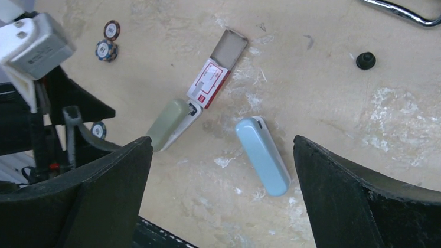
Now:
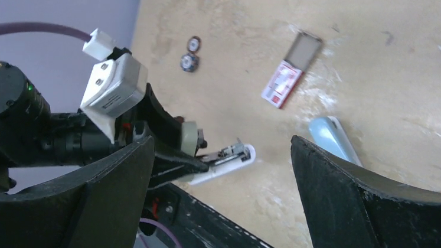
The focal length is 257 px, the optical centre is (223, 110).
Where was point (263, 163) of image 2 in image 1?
[189, 163]
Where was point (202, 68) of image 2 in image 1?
[121, 58]
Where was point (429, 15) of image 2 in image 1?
[343, 24]
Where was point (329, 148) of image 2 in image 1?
[255, 147]
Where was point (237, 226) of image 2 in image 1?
[161, 230]
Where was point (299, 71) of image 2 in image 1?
[225, 70]
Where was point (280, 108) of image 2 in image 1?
[206, 107]
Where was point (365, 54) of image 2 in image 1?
[289, 56]
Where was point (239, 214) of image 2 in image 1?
[164, 217]
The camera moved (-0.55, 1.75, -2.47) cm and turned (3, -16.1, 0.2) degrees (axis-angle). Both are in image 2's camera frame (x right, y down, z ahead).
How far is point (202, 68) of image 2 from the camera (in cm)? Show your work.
Match in image 1: (121, 58)
Lens distortion: small
Corrected for the turn = (121, 58) rotated by (-3, 16.1, -0.2) degrees = (198, 75)
Disparity in y = 75 − 68 = 7 px, too small to triangulate
Depth ≈ 53.4 cm
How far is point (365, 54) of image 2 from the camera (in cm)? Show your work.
Match in image 1: (289, 56)
Lens distortion: small
Corrected for the turn = (289, 56) rotated by (-3, 16.1, -0.2) degrees = (373, 64)
Disparity in y = 64 − 54 = 10 px
Pixels from centre = 64 − 110 = -46 px
Depth = (focal length × move down − pixels from centre × move ahead) / disparity = (257 × 1.75 − (-46) × (-2.47)) / 10 = (449.75 − 113.62) / 10 = 336.13 / 10 = 33.6 cm
